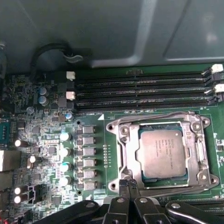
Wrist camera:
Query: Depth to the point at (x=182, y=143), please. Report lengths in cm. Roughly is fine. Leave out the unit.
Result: 17
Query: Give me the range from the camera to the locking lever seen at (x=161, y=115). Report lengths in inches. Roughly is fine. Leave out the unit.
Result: 7
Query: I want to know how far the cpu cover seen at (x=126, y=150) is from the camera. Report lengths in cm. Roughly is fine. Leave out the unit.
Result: 17
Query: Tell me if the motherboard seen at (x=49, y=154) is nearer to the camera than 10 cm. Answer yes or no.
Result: No
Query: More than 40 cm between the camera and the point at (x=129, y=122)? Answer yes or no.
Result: No
